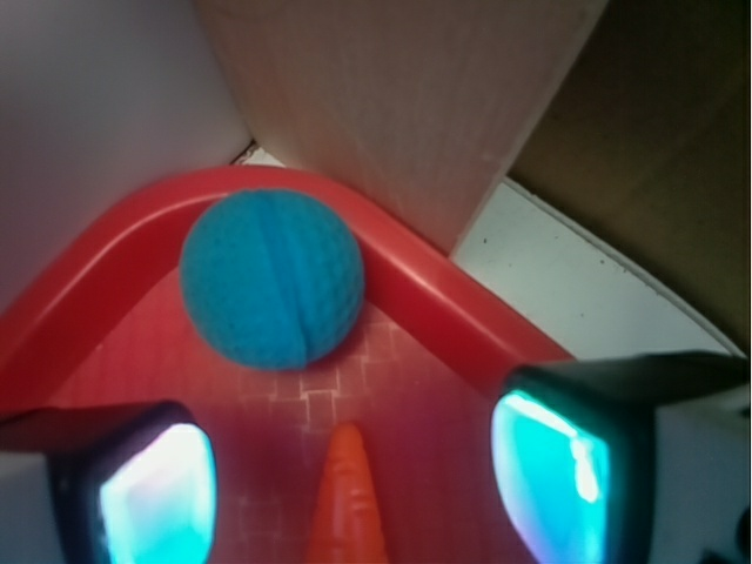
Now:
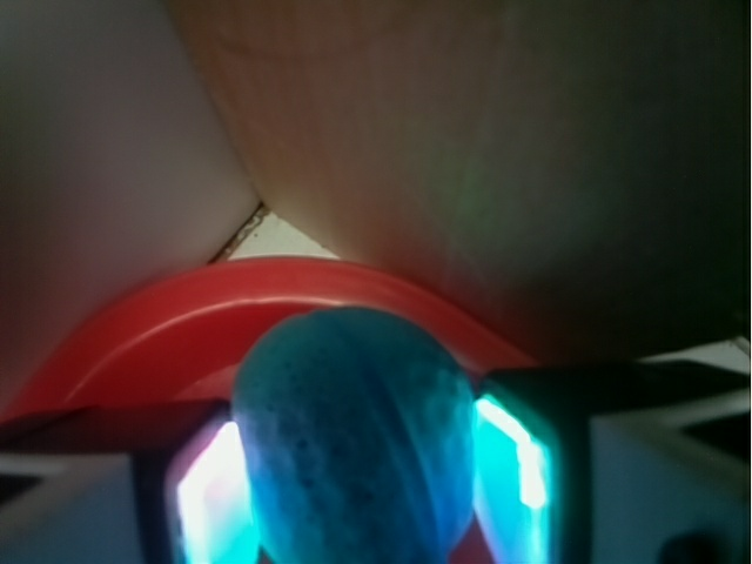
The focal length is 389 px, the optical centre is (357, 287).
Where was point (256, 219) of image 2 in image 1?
[248, 152]
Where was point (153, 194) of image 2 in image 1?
[177, 117]
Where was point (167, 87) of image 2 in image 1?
[192, 45]
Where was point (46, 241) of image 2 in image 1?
[108, 137]
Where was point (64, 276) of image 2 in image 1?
[115, 165]
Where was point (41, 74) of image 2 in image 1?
[120, 28]
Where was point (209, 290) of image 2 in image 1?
[211, 183]
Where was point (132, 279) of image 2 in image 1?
[157, 178]
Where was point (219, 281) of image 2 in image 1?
[217, 178]
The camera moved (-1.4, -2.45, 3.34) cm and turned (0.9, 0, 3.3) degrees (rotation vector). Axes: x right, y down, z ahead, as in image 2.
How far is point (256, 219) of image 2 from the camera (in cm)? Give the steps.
Match in image 1: (248, 152)
Lens distortion: small
With the camera's turn undone = (248, 152) rotated by (-0.9, 0, -3.3) degrees = (241, 165)
Parallax in y = 165 - 219 = -54 px
Pixels from centre = 165 - 287 = -122 px
Depth = (focal length × move down - pixels from centre × move ahead) / parallax = (389 × (-2.45) - (-122) × 3.34) / (-54) = (-953.05 - (-407.48)) / (-54) = -545.57 / (-54) = 10.1 cm
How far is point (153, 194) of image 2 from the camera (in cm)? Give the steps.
Match in image 1: (177, 117)
Lens distortion: small
With the camera's turn undone = (177, 117) rotated by (-0.9, 0, -3.3) degrees = (169, 135)
Parallax in y = 135 - 194 = -59 px
Pixels from centre = 135 - 287 = -152 px
Depth = (focal length × move down - pixels from centre × move ahead) / parallax = (389 × (-2.45) - (-152) × 3.34) / (-59) = (-953.05 - (-507.68)) / (-59) = -445.37 / (-59) = 7.5 cm
